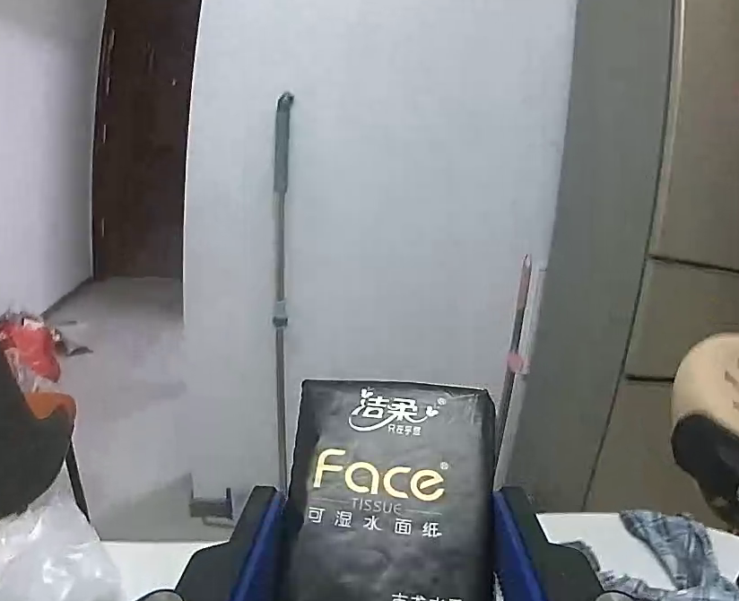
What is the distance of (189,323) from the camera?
1.374 m

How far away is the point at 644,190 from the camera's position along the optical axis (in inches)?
38.99

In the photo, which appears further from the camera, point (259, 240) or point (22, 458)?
point (259, 240)

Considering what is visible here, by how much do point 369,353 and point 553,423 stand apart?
20.38 inches

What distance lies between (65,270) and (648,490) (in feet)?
11.665

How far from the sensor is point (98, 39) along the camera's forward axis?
11.094ft

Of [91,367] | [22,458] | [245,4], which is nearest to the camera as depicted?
[22,458]

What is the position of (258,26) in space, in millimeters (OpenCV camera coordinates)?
(-270, -671, 1208)

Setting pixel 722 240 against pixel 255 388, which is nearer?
pixel 722 240

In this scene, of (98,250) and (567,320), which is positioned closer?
(567,320)

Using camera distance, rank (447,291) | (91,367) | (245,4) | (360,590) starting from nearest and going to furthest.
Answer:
1. (360,590)
2. (245,4)
3. (447,291)
4. (91,367)

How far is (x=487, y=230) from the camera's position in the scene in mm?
1414

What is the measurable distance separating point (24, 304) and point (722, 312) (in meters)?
3.261

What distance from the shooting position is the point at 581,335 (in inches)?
48.54

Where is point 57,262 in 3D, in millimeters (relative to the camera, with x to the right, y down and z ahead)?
(-2032, -292, 3194)

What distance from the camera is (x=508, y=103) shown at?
1.331 m

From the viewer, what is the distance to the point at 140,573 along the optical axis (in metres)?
0.409

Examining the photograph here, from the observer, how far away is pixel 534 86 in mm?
1324

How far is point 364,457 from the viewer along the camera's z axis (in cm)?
11.9

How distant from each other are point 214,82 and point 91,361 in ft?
6.159

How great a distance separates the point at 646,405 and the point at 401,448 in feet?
3.641

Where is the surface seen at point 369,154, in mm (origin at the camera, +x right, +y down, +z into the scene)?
(-2, -360, 1328)

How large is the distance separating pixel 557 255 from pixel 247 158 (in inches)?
32.42
